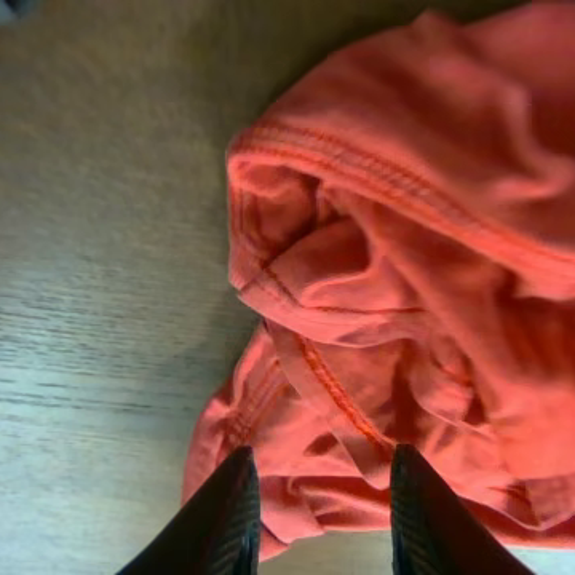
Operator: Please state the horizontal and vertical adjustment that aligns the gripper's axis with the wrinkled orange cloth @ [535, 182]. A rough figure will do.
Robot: 50 mm right, 41 mm up
